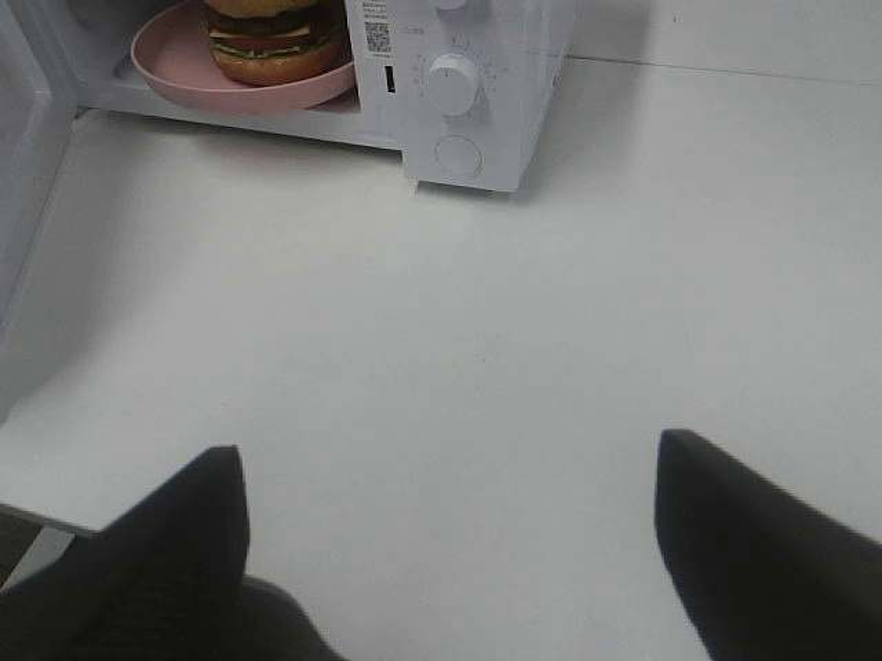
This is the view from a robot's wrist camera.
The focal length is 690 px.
Which side of the image would the pink plate at (170, 48) move toward on its way to the round button at (458, 154), the left or the right?
Answer:
right
The round button at (458, 154) is the destination. Which way should the burger at (268, 42) be pushed: left or right?
Answer:
right
Is the round button at (458, 154) narrow enough for the jaws at an opening of 58 millimeters?
Answer:
yes
relative to the round button at (458, 154), is the pink plate at (170, 48) down or up in the photo
Answer:
up
